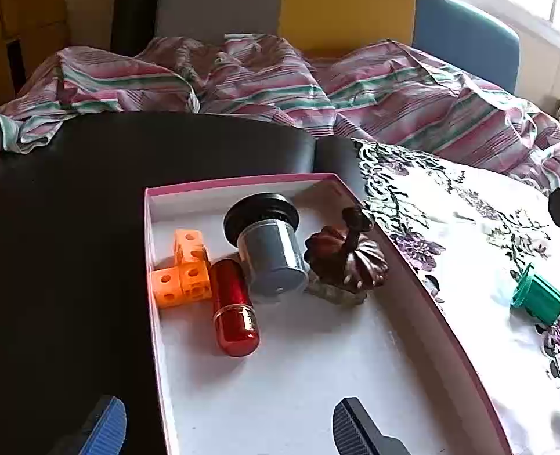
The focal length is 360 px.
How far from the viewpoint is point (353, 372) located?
8.62 inches

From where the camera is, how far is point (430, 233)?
1.226 ft

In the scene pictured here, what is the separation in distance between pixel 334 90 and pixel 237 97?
221 millimetres

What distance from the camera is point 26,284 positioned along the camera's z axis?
24.6 cm

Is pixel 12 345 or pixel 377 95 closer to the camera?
pixel 12 345

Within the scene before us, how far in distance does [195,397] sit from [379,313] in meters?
0.15

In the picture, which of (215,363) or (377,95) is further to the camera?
(377,95)

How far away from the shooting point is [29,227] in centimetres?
30.6

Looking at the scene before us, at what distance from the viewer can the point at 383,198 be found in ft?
1.34

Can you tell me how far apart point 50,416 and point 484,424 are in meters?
0.28

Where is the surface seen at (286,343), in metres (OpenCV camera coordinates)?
(0.005, 0.077, 0.230)

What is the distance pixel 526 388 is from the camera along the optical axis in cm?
22.7

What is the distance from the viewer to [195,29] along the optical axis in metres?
0.95

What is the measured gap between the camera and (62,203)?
0.34 metres

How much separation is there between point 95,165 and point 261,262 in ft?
0.99

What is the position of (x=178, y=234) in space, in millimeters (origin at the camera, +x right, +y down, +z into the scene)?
(-79, 5, 274)

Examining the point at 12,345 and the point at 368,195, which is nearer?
the point at 12,345

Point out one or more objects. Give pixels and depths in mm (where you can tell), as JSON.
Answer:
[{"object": "dark brown pumpkin-shaped ornament", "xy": [347, 258], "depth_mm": 252}, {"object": "black lid", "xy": [261, 209], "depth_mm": 263}, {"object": "red capsule-shaped cylinder", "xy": [234, 314], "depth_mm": 217}, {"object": "striped pink-and-green fabric", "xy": [289, 84], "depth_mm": 707}, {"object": "green ribbed cup", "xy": [538, 296]}, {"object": "pink-edged box", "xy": [430, 307], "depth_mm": 241}]
